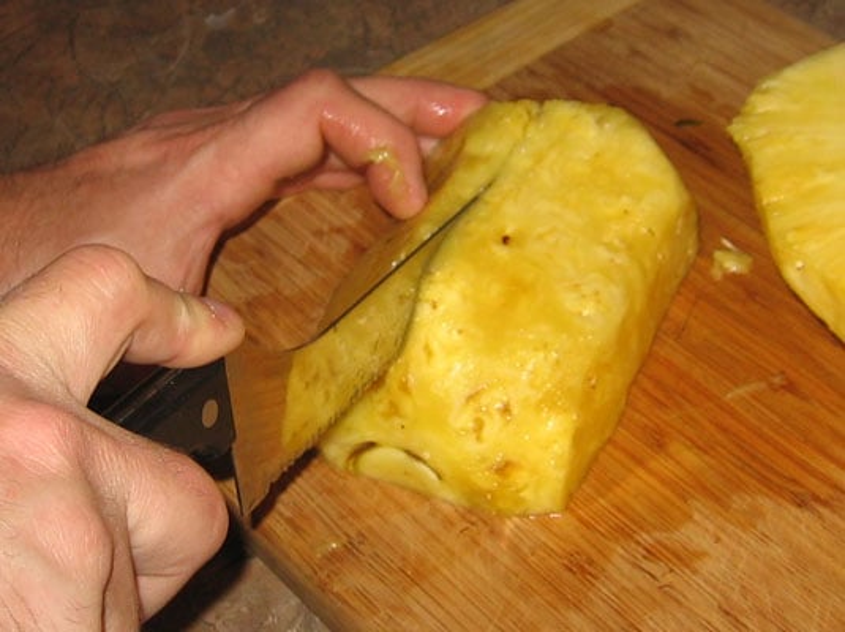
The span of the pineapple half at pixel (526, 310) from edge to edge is 7cm.
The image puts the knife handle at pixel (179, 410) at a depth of 45cm.
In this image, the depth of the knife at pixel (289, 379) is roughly 50cm.
